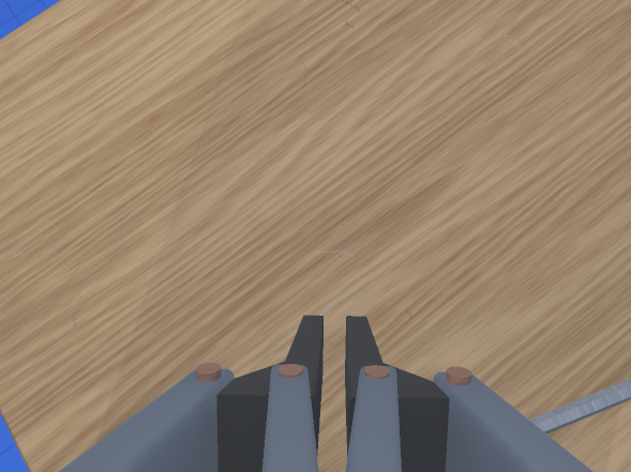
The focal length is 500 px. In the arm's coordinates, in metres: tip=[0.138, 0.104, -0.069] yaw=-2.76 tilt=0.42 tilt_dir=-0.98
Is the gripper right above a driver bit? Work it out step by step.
Driver bit: pixel (611, 396)
Where the gripper would land: (342, 346)
Error right in the picture ~ 0.078 m
Error up in the picture ~ -0.013 m
Picture right, in the arm's axes = (cos(yaw), sin(yaw)) = (cos(-2.76), sin(-2.76)) = (-0.928, -0.372)
Picture up, in the arm's axes = (-sin(yaw), cos(yaw)) = (0.372, -0.928)
Move = error right * picture right + error up * picture up = 0.078 * (-0.928, -0.372) + (-0.013) * (0.372, -0.928) = (-0.077, -0.017) m
Target = tip + move = (0.138, 0.104) + (-0.077, -0.017) = (0.061, 0.087) m
Distance to move = sqrt((-0.077)**2 + (-0.017)**2) = 0.079 m
Lined up (within 0.02 m)? 0.079 >= 0.02, so no
